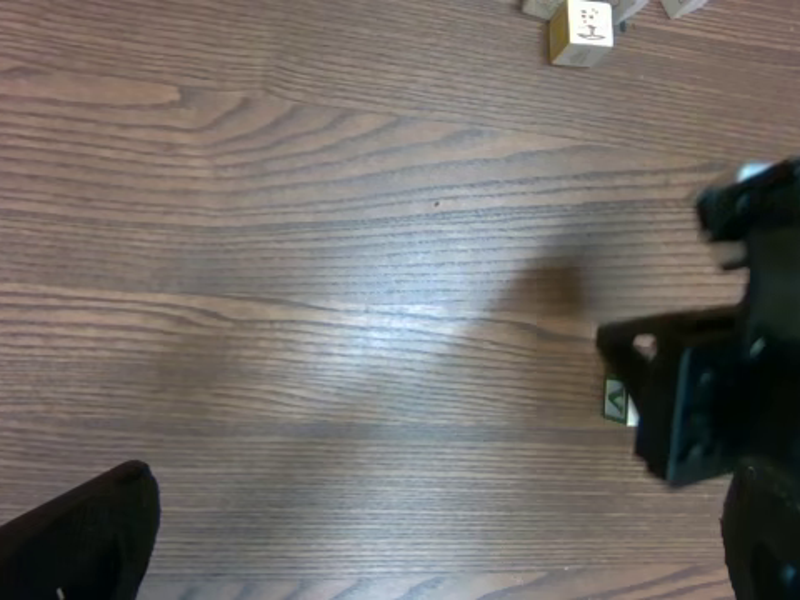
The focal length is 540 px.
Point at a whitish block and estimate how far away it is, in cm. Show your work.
Pixel: (580, 25)
Edges: (550, 33), (612, 33)
Apparent span = 612 − 550 = 62 px
Actual span ≈ 3.9 cm
Distance = focal length × actual span ÷ apparent span = 540 × 3.9 ÷ 62 = 34.0 cm
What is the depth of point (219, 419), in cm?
30.8
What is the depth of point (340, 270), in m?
0.328
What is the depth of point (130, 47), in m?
0.312
